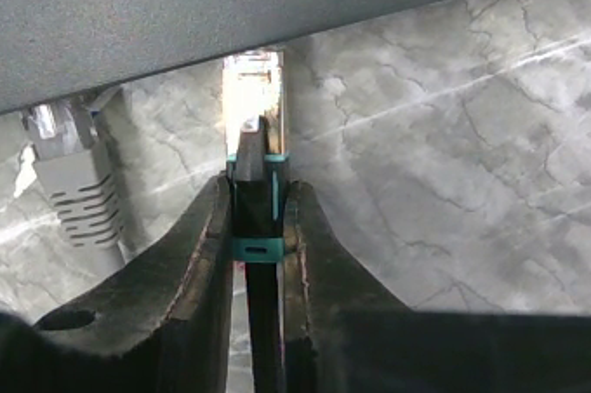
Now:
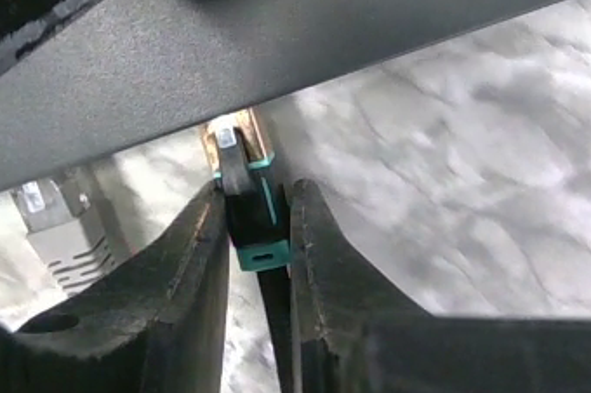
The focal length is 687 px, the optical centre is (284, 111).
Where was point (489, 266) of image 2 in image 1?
[579, 271]
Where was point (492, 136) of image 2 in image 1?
out of view
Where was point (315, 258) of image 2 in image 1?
on the gripper
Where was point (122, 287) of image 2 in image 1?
on the gripper
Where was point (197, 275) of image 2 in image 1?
on the gripper
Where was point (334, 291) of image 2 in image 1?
on the gripper
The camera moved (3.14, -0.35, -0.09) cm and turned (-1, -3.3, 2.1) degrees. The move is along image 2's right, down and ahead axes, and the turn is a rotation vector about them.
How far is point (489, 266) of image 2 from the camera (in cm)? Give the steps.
In image 1: (579, 271)
Lens distortion: small
Corrected for the turn = (579, 271) rotated by (1, 3.3, -2.1) degrees = (632, 251)
Disparity in x = 632 - 489 = 143 px
Pixels from centre = 632 - 284 = 348 px
Depth = (focal length * move right - pixels from centre * move ahead) / disparity = (687 * 3.14 - 348 * (-0.09)) / 143 = (2157.18 - (-31.32)) / 143 = 2188.5 / 143 = 15.3 cm
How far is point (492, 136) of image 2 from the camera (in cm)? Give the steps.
In image 1: out of view, so can't triangulate
Depth by eye ≈ 14.4 cm
